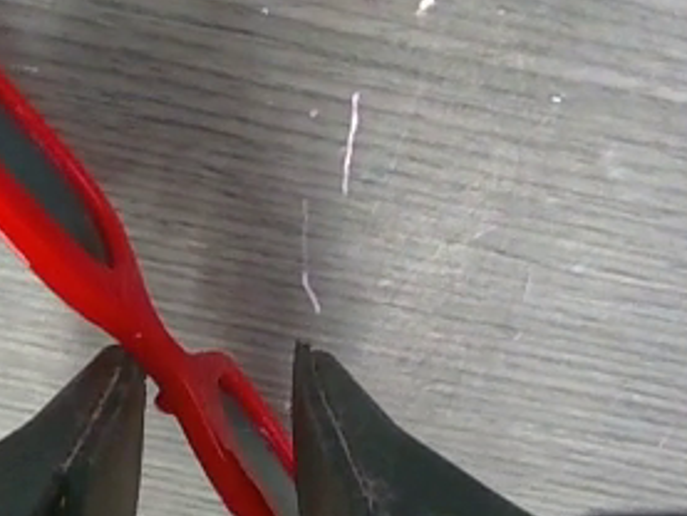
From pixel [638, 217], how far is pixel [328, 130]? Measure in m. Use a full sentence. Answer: The 3D distance between pixel [638, 217] and pixel [328, 130] comes to 0.054 meters.
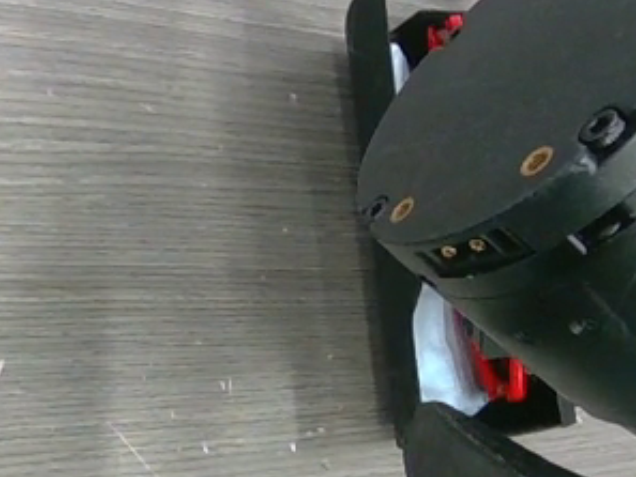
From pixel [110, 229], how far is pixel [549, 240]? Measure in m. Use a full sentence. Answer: The 3D distance between pixel [110, 229] and pixel [549, 240] comes to 0.193 meters.
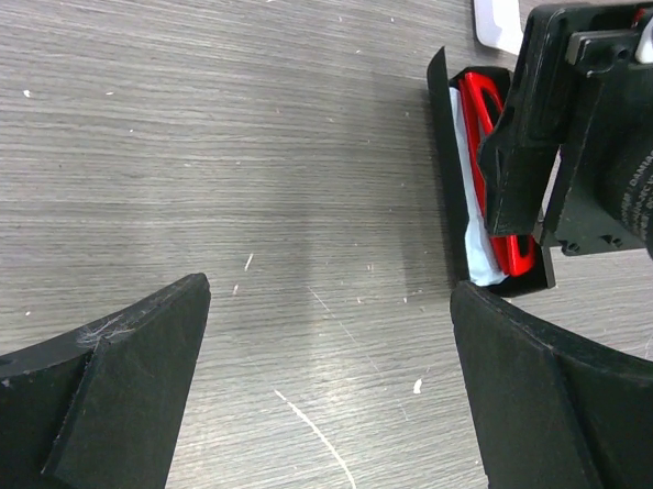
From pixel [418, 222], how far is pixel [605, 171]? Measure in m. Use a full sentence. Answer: The 3D distance between pixel [418, 222] and pixel [605, 171] comes to 0.145 meters.
